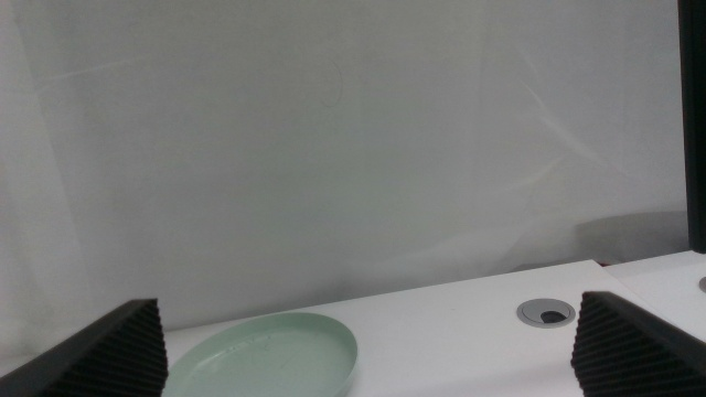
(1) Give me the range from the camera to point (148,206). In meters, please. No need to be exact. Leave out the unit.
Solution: 0.58
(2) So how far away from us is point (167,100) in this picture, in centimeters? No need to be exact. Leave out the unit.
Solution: 55
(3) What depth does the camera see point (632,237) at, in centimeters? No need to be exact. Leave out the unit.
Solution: 66
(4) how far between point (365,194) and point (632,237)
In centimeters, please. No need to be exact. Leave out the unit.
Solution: 37
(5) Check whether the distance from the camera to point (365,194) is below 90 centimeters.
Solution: Yes.
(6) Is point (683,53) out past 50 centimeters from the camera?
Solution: No.
